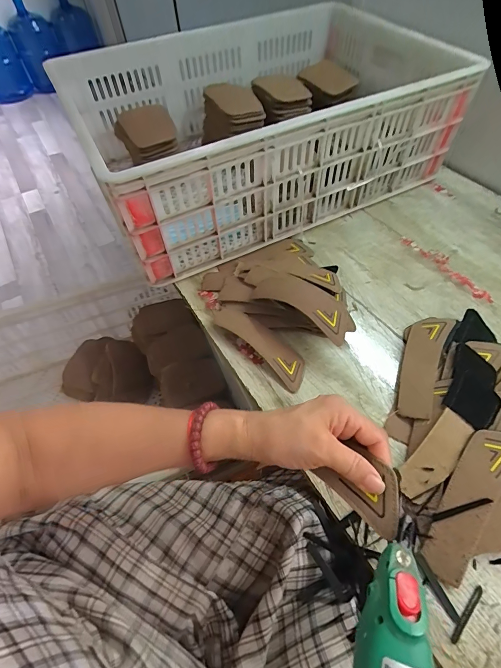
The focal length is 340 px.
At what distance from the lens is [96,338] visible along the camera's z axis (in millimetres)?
859

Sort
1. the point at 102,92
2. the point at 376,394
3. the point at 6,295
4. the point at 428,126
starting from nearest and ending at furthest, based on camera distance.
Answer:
the point at 376,394 < the point at 428,126 < the point at 102,92 < the point at 6,295

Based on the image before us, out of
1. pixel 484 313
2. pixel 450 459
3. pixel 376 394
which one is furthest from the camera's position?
pixel 484 313

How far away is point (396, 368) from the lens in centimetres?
44.1

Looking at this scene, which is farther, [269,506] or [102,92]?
[102,92]

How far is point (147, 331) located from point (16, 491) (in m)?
0.559

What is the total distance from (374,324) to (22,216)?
2156 millimetres

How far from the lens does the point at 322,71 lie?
2.671 ft

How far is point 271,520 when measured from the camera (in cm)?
35.4

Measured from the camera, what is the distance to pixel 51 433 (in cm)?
26.4

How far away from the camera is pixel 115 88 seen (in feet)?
2.453

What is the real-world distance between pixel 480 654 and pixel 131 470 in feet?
1.078

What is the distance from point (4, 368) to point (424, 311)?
0.884 meters

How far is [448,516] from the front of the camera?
1.056 ft

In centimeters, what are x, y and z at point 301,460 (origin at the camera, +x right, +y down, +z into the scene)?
(3.9, 9.6, 25.9)

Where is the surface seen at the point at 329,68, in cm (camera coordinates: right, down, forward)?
(18.9, -63.5, 81.1)

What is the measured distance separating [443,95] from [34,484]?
0.737 metres

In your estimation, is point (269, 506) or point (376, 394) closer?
point (269, 506)

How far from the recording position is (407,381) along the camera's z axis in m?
0.416

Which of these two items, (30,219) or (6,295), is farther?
(30,219)

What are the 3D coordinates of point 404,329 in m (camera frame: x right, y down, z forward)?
(0.217, -0.006, 0.475)

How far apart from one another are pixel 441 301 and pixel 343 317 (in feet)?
0.610

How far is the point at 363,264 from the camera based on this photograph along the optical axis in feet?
1.815
